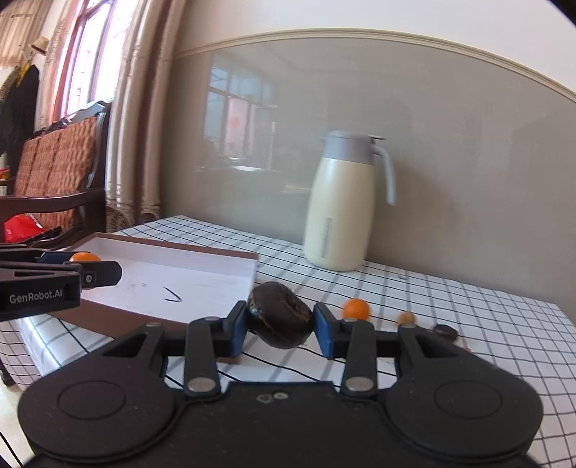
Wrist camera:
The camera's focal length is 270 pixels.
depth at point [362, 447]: 4 cm.
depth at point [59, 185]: 85 cm.
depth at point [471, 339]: 33 cm.
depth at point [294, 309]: 13 cm.
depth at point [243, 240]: 66 cm.
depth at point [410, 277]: 54 cm.
